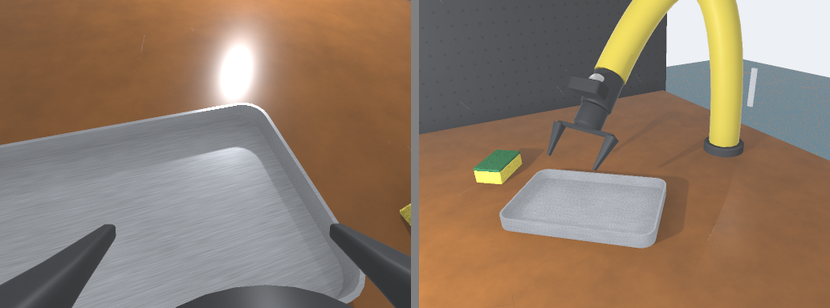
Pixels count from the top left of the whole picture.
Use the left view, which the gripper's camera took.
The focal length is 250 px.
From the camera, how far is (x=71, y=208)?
187 millimetres

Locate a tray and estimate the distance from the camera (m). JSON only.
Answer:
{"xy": [172, 209], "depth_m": 0.191}

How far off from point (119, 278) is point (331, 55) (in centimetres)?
36.0

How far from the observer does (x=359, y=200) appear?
210mm

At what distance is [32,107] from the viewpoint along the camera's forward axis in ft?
0.820

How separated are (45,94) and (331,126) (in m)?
0.297

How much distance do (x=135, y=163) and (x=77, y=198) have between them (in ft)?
0.165

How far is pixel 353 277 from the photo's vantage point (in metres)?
0.158

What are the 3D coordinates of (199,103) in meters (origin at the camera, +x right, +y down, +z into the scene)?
(-0.006, -0.053, 0.268)

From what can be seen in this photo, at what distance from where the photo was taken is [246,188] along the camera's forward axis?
206mm

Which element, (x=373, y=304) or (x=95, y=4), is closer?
(x=373, y=304)

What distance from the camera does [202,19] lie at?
15.03 inches

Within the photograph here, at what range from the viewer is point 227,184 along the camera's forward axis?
0.207m

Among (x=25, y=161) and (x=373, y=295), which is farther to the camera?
(x=25, y=161)

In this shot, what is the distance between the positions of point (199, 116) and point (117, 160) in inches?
3.22

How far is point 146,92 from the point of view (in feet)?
0.897

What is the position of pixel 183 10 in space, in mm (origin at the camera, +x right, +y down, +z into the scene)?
(-34, -225, 395)
